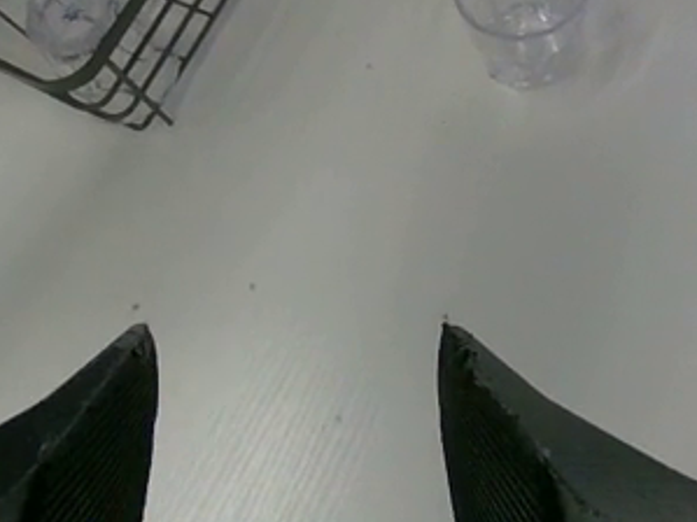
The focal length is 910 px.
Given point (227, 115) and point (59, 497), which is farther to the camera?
point (227, 115)

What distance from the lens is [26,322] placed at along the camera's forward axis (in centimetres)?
50.3

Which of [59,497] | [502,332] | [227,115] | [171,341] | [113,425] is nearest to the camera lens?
[59,497]

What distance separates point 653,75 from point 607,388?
161 millimetres

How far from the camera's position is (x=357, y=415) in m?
0.449

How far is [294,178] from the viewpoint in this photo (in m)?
0.492

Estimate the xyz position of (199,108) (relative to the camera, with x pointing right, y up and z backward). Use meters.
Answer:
(-0.086, 0.088, -0.517)

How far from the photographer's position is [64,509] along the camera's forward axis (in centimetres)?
9.1

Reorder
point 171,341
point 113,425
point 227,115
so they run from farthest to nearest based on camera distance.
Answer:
point 227,115
point 171,341
point 113,425

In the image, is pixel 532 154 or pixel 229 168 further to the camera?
pixel 229 168

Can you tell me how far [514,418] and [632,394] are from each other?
0.342 m

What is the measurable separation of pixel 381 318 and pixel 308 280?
0.142 feet

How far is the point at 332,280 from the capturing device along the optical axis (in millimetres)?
471

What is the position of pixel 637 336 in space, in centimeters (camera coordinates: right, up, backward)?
(13.4, -3.5, -43.1)

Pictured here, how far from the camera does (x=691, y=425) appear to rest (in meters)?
0.416

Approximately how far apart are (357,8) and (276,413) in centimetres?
23.0

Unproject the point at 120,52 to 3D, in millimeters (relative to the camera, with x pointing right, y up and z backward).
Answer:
(-137, 125, -537)

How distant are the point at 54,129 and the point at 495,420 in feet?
1.574

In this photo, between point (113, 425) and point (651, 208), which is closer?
point (113, 425)

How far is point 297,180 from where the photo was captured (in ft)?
1.612

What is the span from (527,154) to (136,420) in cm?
36.7

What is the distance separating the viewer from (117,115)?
490 millimetres

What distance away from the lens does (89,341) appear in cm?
49.1
